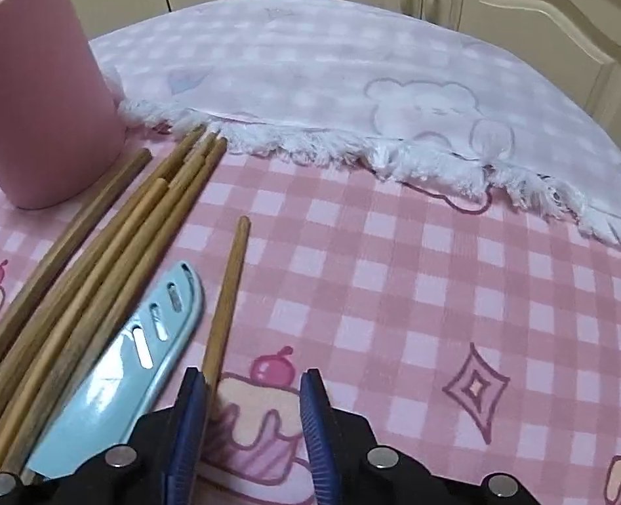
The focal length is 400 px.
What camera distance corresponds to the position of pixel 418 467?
0.075 metres

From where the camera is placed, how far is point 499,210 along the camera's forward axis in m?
0.169

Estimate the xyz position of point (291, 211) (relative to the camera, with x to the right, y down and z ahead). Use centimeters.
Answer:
(-0.8, -1.7, 16.8)

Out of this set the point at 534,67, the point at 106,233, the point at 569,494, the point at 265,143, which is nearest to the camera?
the point at 569,494

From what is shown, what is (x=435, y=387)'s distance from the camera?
12.7cm

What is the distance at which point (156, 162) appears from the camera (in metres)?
0.190

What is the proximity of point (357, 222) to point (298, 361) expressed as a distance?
6.3 cm

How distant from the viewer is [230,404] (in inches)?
4.91

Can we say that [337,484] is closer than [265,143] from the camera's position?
Yes

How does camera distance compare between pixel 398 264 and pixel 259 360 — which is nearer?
pixel 259 360

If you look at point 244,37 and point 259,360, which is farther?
point 244,37

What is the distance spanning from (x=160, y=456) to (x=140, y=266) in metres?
0.091

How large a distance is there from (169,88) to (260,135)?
0.254 feet

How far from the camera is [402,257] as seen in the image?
15.6 cm

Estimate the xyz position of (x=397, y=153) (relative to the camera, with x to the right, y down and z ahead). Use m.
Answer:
(0.040, -0.045, 0.177)

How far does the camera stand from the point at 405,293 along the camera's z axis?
0.147 metres

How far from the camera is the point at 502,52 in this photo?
24.9 centimetres

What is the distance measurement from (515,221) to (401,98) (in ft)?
0.301

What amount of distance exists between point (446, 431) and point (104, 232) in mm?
156

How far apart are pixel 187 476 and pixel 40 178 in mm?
160

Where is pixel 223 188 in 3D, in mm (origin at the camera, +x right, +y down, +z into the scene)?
(-38, -29, 177)

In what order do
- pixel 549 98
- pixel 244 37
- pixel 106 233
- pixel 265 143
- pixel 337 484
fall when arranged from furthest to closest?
pixel 244 37 → pixel 549 98 → pixel 265 143 → pixel 106 233 → pixel 337 484

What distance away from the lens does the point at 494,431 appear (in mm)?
117
